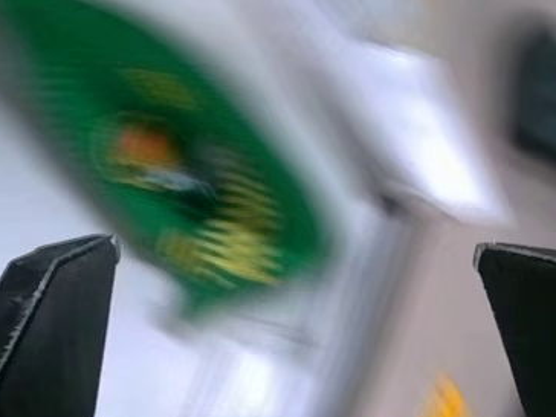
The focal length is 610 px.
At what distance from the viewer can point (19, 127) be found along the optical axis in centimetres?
16.0

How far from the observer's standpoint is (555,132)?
363 millimetres

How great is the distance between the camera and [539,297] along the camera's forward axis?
0.086 meters

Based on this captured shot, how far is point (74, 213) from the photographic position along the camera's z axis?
17.2 cm

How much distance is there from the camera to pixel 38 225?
0.541 ft

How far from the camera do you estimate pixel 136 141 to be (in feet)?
0.529

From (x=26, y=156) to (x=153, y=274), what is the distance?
52 mm

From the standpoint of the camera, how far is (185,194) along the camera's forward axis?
0.171 m

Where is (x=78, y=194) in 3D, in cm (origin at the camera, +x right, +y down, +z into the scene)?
(-5.8, -0.4, 17.4)

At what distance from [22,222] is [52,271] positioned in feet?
0.308

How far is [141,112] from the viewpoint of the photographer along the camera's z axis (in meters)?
0.159

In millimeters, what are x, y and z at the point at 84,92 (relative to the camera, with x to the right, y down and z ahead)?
(-49, -30, 153)

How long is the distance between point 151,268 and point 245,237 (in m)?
0.032

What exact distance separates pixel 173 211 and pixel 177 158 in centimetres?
1.5

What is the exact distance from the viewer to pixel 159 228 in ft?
0.558

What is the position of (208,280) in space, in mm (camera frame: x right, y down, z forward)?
(-21, 21, 179)

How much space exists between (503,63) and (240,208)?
0.788 ft

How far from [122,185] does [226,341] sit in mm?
70
